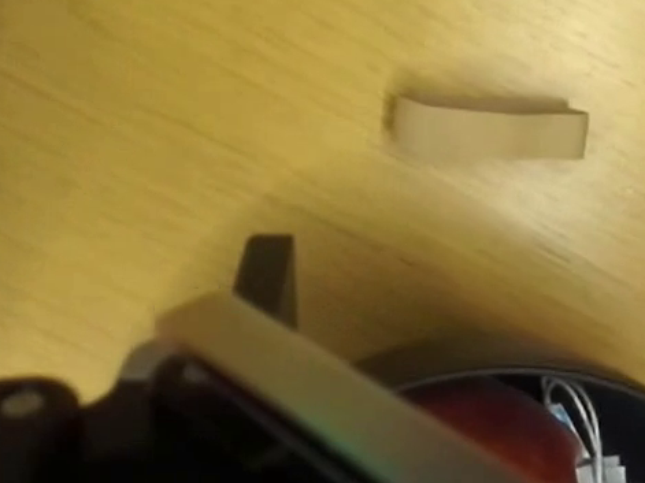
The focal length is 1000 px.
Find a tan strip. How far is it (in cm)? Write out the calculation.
Location: (444, 133)
Edge pixels: (391, 128), (585, 139)
Span in pixels = √((585 − 391)² + (139 − 128)²) = 194 px
Actual span ≈ 5.5 cm
Depth = focal length × actual span / span in pixels = 1000 × 5.5 / 194 = 28.4 cm
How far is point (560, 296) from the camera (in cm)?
30.8
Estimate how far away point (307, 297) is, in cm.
29.9
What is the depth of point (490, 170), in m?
0.297
